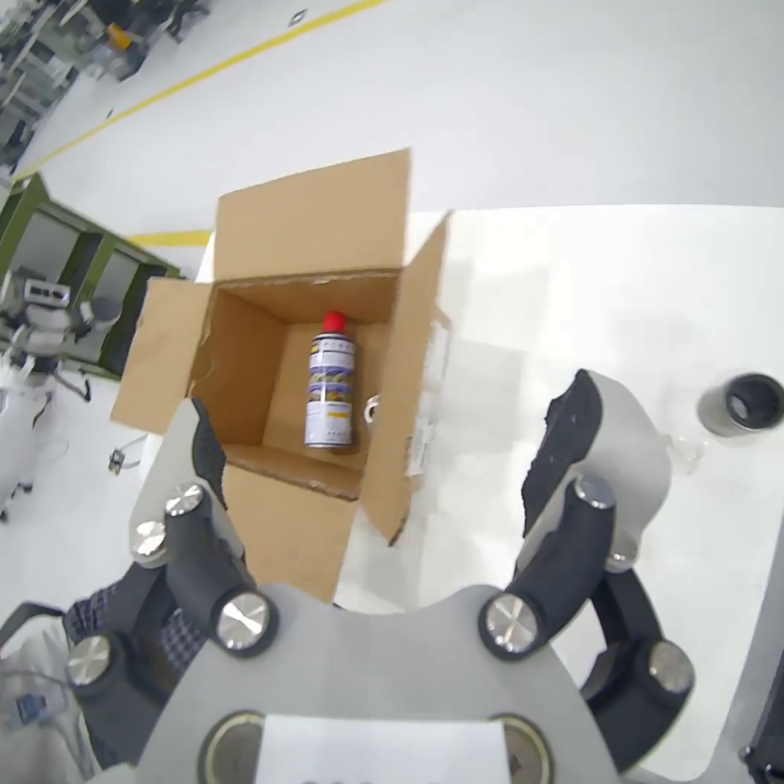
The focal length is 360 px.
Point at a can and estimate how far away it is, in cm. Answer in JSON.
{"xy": [330, 387], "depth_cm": 48.6}
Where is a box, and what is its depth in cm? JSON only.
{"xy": [316, 216], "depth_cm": 40.4}
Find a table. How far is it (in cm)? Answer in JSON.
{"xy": [598, 283], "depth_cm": 42.4}
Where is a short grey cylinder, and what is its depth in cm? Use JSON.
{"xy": [750, 404], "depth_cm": 28.9}
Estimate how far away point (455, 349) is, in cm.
49.7
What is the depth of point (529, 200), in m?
1.211
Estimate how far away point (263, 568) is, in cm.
34.4
